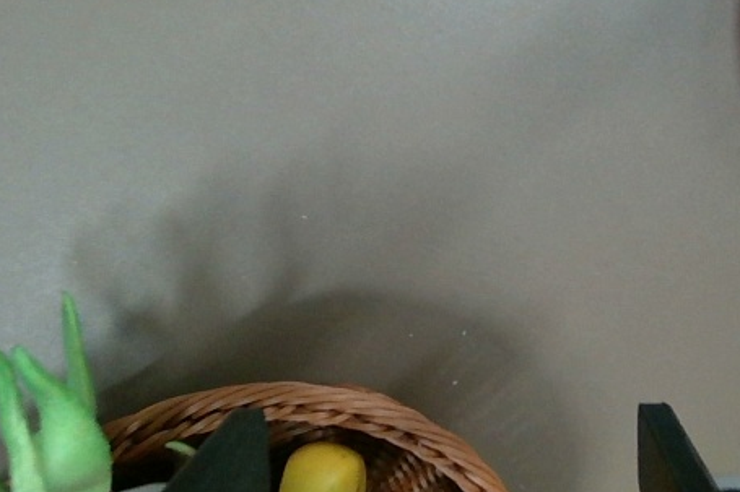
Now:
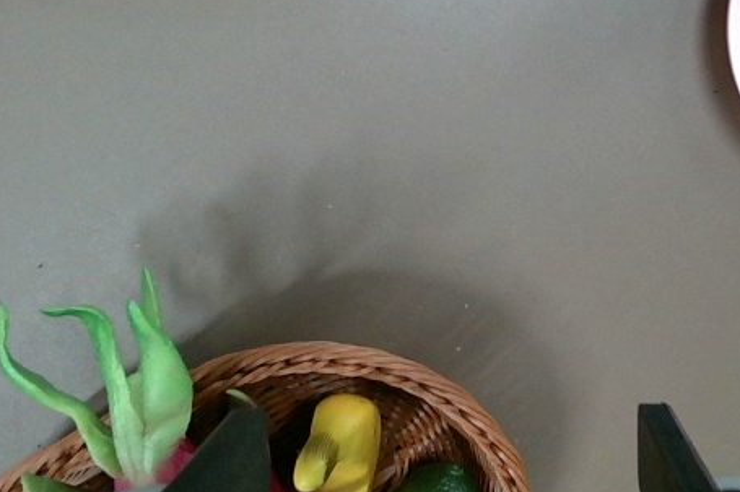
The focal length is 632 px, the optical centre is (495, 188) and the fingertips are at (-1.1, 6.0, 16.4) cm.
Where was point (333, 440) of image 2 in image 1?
out of view
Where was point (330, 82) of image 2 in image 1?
[304, 69]
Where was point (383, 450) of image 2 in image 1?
out of view
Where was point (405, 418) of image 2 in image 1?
[392, 464]
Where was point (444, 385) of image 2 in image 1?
[436, 434]
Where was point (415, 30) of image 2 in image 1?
[404, 8]
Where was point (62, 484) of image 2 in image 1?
out of view
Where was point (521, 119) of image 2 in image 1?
[529, 114]
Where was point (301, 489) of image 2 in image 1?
out of view
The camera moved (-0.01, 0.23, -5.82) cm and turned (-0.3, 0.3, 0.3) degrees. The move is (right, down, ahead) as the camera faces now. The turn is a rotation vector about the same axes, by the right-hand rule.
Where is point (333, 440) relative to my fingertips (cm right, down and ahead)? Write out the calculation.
In image 1: out of view, so can't triangulate
Depth ≈ 29.6 cm
Right of the camera = (x − centre x) × depth ÷ focal length = (333 − 495) × 29.6 ÷ 632 = -7.6 cm
Down from the camera = (y − centre y) × depth ÷ focal length = (440 − 188) × 29.6 ÷ 632 = 11.8 cm
From the fingertips = (right, down, depth) − fingertips = (-7.6, 11.8, 29.6) − (-1.1, 6.0, 16.4) = (-6.5, 5.8, 13.2) cm
Between the fingers? no
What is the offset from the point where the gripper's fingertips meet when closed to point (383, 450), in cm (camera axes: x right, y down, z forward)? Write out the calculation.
In image 1: out of view, so can't triangulate
Depth ≈ 39.3 cm
Right of the camera ≈ -7.0 cm
Down from the camera ≈ 16.5 cm
From the fingertips = (right, down, depth) − fingertips = (-7.0, 16.5, 39.3) − (-1.1, 6.0, 16.4) = (-5.9, 10.5, 22.9) cm
Between the fingers? no
